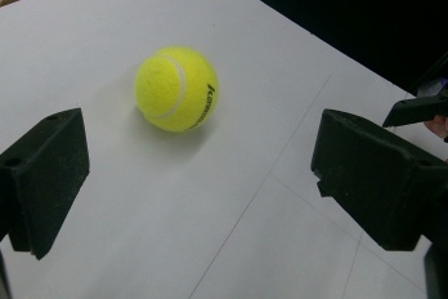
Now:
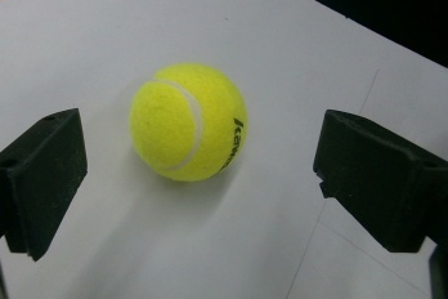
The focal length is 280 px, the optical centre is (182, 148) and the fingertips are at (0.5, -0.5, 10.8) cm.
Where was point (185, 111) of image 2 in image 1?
[174, 74]
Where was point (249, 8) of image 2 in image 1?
[233, 19]
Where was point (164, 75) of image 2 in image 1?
[162, 52]
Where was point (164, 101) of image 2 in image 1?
[161, 67]
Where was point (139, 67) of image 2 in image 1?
[142, 55]
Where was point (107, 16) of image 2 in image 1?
[117, 15]
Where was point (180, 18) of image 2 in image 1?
[178, 22]
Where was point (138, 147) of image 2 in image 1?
[139, 101]
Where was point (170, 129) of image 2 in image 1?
[164, 86]
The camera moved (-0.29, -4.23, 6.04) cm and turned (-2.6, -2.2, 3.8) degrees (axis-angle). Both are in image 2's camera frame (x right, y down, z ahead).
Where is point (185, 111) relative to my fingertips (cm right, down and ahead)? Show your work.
Same point in image 1: (174, 74)
Lens distortion: small
Corrected for the turn = (174, 74) rotated by (2.6, 2.2, -3.8) degrees = (179, 61)
Shift in y = 61 - 111 = -50 px
Pixels from centre = 61 - 148 = -87 px
Depth = (focal length · move down - pixels from centre · move ahead) / shift = (280 · (-4.23) - (-87) · 6.04) / (-50) = (-1184.4 - (-525.48)) / (-50) = -658.92 / (-50) = 13.2 cm
Right of the camera = (x - centre x) · depth / focal length = (185 - 182) · 13.2 / 280 = 0.1 cm
Down from the camera = (y - centre y) · depth / focal length = (111 - 148) · 13.2 / 280 = -1.7 cm
From the fingertips = (right, down, depth) - fingertips = (0.1, -1.7, 13.2) - (0.5, -0.5, 10.8) = (-0.4, -1.2, 2.4) cm
Between the fingers? no
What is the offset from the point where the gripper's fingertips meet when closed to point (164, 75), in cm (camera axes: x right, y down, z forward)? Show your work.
Same point in image 1: (162, 52)
Lens distortion: small
Corrected for the turn = (162, 52) rotated by (2.6, 2.2, -3.8) degrees = (166, 39)
Shift in y = 39 - 75 = -36 px
Pixels from centre = 39 - 148 = -109 px
Depth = (focal length · move down - pixels from centre · move ahead) / shift = (280 · (-4.23) - (-109) · 6.04) / (-36) = (-1184.4 - (-658.36)) / (-36) = -526.04 / (-36) = 14.6 cm
Right of the camera = (x - centre x) · depth / focal length = (164 - 182) · 14.6 / 280 = -0.9 cm
Down from the camera = (y - centre y) · depth / focal length = (75 - 148) · 14.6 / 280 = -3.8 cm
From the fingertips = (right, down, depth) - fingertips = (-0.9, -3.8, 14.6) - (0.5, -0.5, 10.8) = (-1.4, -3.3, 3.8) cm
Between the fingers? no
